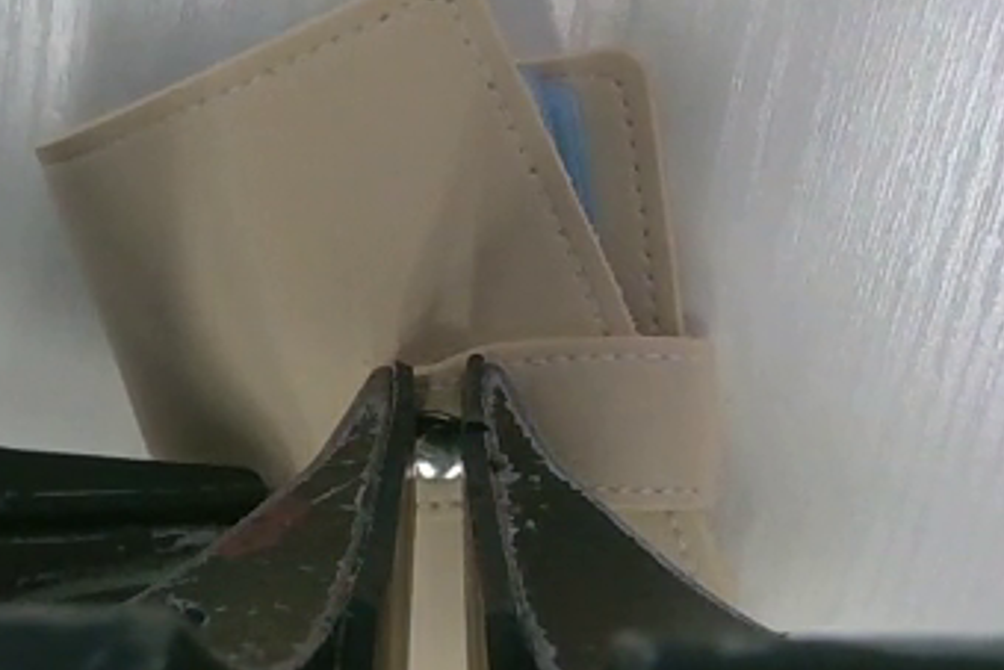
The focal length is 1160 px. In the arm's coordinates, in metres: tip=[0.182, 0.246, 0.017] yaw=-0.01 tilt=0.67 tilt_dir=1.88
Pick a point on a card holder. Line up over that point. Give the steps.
Card holder: pixel (344, 202)
Going straight down, the gripper lands at: (472, 351)
Gap right in the image ≈ -0.014 m
Gap up in the image ≈ 0.023 m
Image right, in the arm's axes = (cos(yaw), sin(yaw)) = (cos(-0.01), sin(-0.01)) = (1.000, -0.010)
Image up, in the arm's axes = (-sin(yaw), cos(yaw)) = (0.010, 1.000)
Move = gap right * image right + gap up * image up = -0.014 * (1.000, -0.010) + 0.023 * (0.010, 1.000) = (-0.014, 0.023) m
New position = tip + move = (0.182, 0.246) + (-0.014, 0.023) = (0.168, 0.269) m
Length of the move = sqrt((-0.014)^2 + 0.023^2) = 0.027 m
Already lined up (within 0.02 m)? 0.027 >= 0.02, so no
